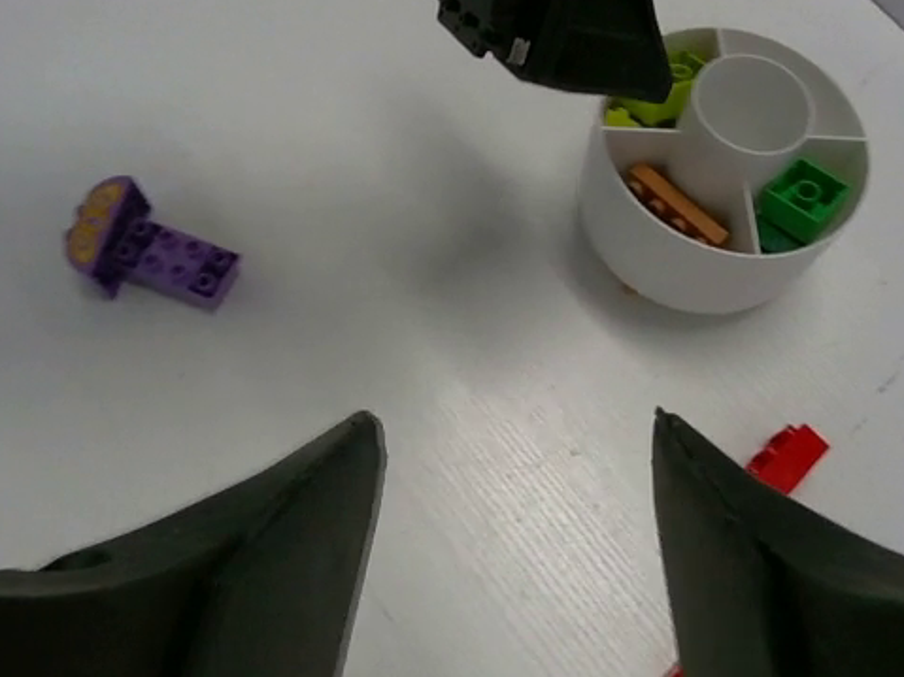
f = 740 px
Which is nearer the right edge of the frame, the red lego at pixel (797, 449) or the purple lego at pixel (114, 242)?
the red lego

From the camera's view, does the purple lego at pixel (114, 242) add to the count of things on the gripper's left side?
yes

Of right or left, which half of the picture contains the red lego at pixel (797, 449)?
right

